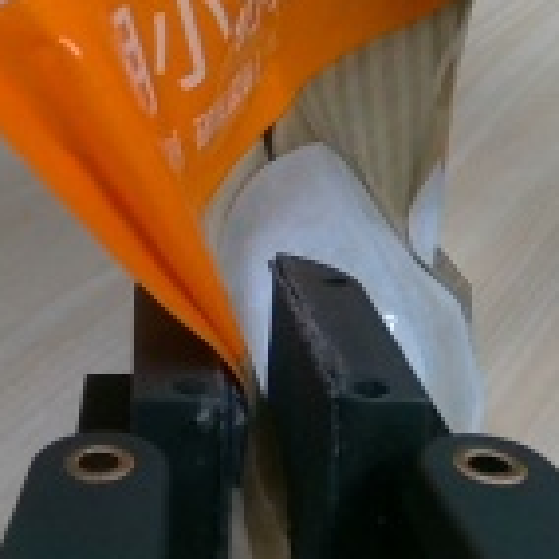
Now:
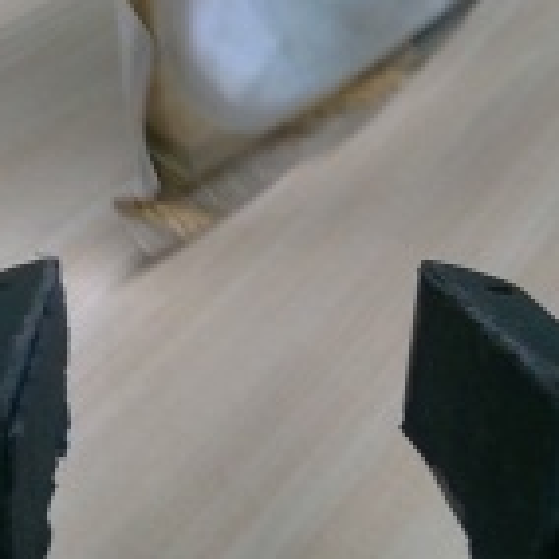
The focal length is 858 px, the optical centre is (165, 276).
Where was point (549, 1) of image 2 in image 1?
[524, 126]
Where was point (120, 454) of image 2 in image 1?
out of view
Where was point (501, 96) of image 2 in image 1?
[480, 216]
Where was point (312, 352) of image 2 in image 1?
hidden
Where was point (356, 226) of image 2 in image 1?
hidden
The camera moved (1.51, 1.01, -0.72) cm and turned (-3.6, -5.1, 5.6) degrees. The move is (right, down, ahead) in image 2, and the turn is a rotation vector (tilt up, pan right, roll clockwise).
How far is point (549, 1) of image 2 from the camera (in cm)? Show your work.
In image 1: (524, 126)
Lens distortion: small
Without the rotation = (524, 126) rotated by (3.6, 5.1, -5.6) degrees = (603, 22)
Parallax in x = 603 - 549 = 54 px
Pixels from centre = 603 - 165 = 438 px
Depth = (focal length × move right - pixels from centre × move ahead) / parallax = (858 × 1.51 - 438 × (-0.72)) / 54 = (1295.58 - (-315.36)) / 54 = 1610.94 / 54 = 29.8 cm
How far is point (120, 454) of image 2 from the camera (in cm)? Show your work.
In image 1: out of view, so can't triangulate
Depth by eye ≈ 17.6 cm
